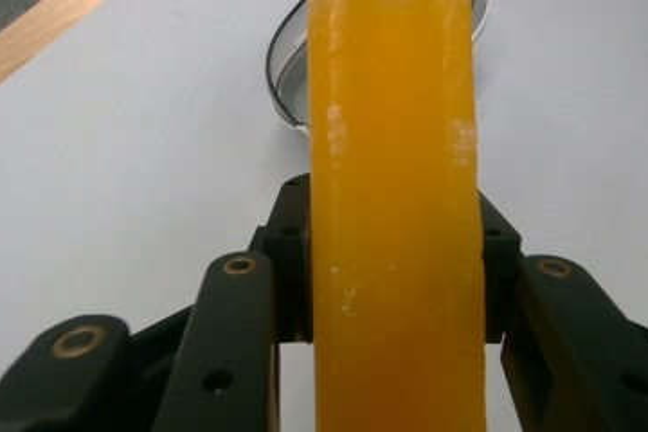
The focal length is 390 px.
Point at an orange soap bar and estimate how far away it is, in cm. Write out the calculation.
Pixel: (398, 272)
Endpoints: (311, 217), (477, 214)
Span in the image = √((477 - 311)² + (217 - 214)²) = 166 px
Actual span ≈ 3.3 cm
Distance = focal length · actual span / span in the image = 390 · 3.3 / 166 = 7.8 cm
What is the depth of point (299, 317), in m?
0.085
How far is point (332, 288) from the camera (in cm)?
7.5
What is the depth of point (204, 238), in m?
0.229
